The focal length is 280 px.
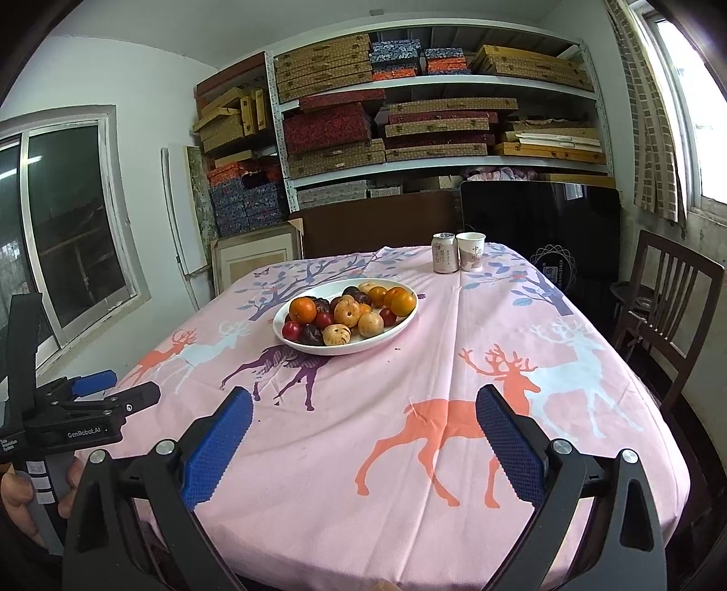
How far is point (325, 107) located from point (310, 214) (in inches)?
23.80

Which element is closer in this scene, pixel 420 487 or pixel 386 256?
pixel 420 487

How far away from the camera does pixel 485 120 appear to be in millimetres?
1071

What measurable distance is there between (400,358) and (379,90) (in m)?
1.327

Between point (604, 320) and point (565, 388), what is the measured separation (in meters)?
1.462

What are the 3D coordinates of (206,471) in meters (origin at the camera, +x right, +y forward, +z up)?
(-0.050, 0.067, -0.051)

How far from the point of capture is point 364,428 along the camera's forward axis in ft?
0.914

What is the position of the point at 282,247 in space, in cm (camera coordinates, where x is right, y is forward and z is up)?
(-47.0, 150.7, 35.0)

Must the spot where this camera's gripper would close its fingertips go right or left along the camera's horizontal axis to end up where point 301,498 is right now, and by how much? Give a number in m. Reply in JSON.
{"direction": "left", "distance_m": 0.058}

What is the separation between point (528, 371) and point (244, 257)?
161.5 centimetres

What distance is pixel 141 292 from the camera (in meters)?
1.195

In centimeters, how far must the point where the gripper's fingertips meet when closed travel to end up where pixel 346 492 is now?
14.7

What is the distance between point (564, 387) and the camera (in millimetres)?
262

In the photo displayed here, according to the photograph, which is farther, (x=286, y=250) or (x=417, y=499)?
(x=286, y=250)

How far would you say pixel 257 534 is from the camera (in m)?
0.167

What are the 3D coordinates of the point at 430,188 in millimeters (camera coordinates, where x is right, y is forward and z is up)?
(350, 1384, 656)

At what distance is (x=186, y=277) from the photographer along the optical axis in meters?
1.467

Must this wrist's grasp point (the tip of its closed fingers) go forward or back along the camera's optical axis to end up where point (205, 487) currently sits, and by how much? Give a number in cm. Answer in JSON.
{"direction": "back", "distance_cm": 6.5}

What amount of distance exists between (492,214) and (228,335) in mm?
1242

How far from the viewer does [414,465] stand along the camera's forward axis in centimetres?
22.5

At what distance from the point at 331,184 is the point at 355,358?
1.309 m

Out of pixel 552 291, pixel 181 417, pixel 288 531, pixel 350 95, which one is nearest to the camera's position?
pixel 288 531

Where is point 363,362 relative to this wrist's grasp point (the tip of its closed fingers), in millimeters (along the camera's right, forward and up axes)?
(-5, 266, -38)

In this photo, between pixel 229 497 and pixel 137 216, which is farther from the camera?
pixel 137 216

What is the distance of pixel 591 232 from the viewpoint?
1092mm

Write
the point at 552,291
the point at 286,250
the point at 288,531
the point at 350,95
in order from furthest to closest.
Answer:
the point at 286,250
the point at 350,95
the point at 552,291
the point at 288,531

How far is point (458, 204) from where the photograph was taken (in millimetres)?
1309
